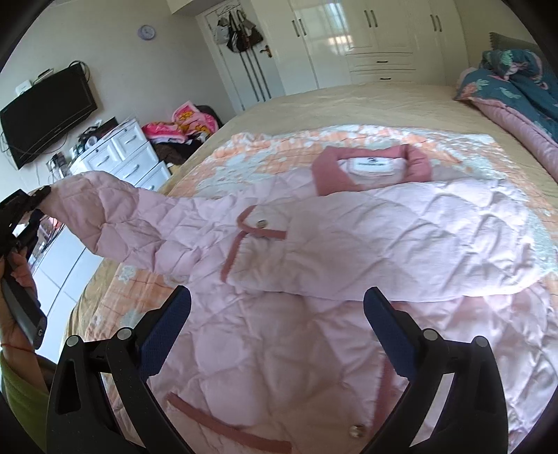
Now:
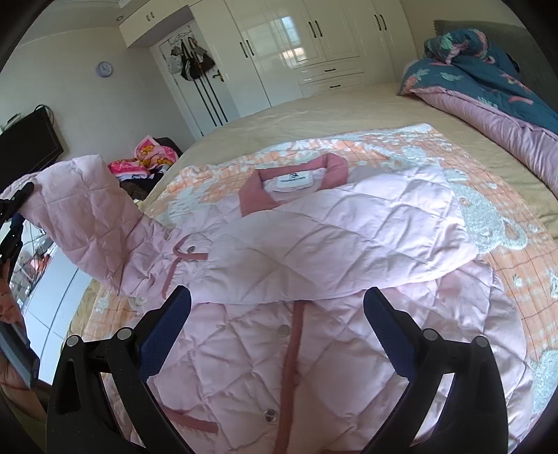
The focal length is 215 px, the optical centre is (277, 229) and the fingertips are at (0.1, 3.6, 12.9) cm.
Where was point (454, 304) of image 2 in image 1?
[525, 319]
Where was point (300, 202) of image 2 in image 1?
[394, 190]
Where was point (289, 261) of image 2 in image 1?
[393, 255]
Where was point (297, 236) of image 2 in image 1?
[399, 227]
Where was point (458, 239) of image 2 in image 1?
[531, 259]
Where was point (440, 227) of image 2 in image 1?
[520, 244]
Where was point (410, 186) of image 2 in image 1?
[494, 197]
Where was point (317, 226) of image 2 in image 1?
[417, 221]
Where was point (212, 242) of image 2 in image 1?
[290, 219]
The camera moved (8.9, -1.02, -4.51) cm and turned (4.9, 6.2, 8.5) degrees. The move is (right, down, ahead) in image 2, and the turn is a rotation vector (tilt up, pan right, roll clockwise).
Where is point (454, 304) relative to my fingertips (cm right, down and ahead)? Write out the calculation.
Match in image 1: (525, 319)
Lens distortion: too large to triangulate
Depth ≈ 15.7 cm
Right of the camera ≈ 18.7 cm
Down from the camera ≈ 7.8 cm
Offset = (right, down, depth) − fingertips = (18.7, 7.8, 15.7) − (0.1, 3.6, 12.9) = (18.6, 4.2, 2.8) cm
Is that point where the fingertips would close? no
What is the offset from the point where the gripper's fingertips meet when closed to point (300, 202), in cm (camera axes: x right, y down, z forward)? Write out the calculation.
Match in image 1: (394, 190)
Lens distortion: too large to triangulate
Depth ≈ 32.7 cm
Right of the camera = (x − centre x) × depth ÷ focal length = (300 − 277) × 32.7 ÷ 215 = 3.5 cm
Down from the camera = (y − centre y) × depth ÷ focal length = (202 − 229) × 32.7 ÷ 215 = -4.1 cm
Offset = (right, down, depth) − fingertips = (3.5, -4.1, 32.7) − (0.1, 3.6, 12.9) = (3.4, -7.7, 19.8) cm
Is that point where the fingertips would close? no
